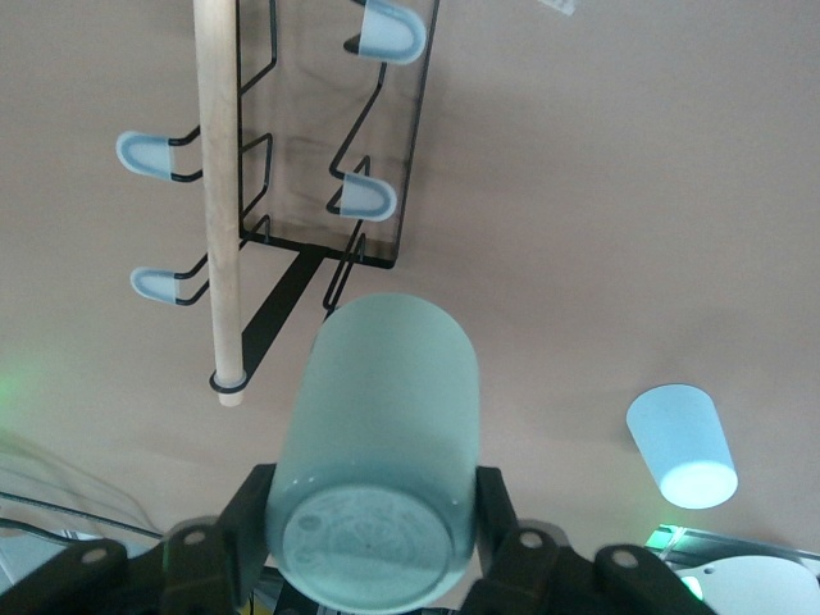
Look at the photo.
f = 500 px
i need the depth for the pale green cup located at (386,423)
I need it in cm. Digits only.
13.3
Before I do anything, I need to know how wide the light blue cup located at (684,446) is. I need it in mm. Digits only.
66
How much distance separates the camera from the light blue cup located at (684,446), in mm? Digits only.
391
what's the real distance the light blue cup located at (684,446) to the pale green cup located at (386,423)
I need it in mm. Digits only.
350
